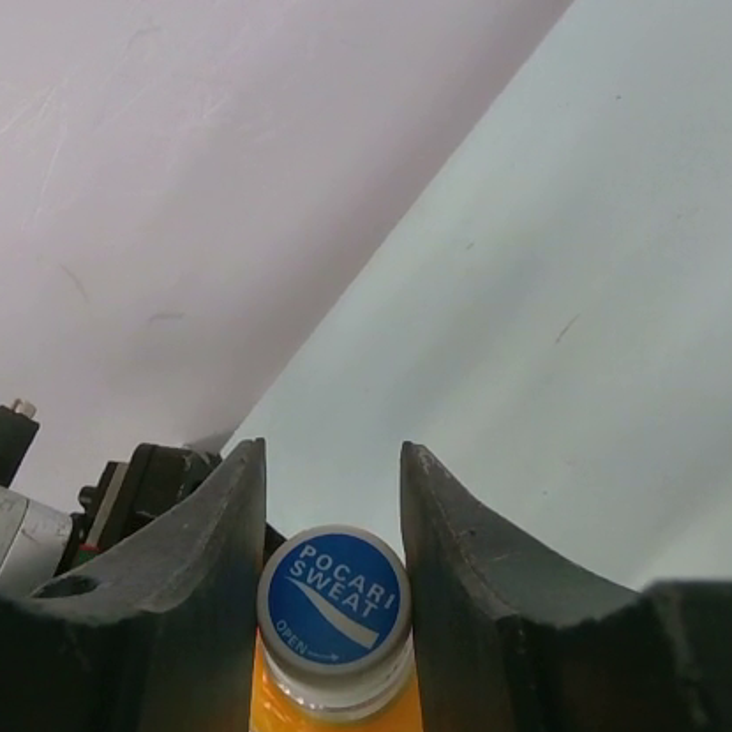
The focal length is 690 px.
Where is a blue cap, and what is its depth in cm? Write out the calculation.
Location: (336, 607)
Edges: (334, 526), (334, 672)
Apparent size = 672 − 526 = 146 px
Physical size ≈ 2.5 cm
Depth = focal length × physical size / apparent size = 690 × 2.5 / 146 = 11.8 cm
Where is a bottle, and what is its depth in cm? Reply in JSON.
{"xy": [336, 695], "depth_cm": 12.3}
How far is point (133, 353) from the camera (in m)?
0.708
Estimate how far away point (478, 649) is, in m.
0.068
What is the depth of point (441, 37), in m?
0.669
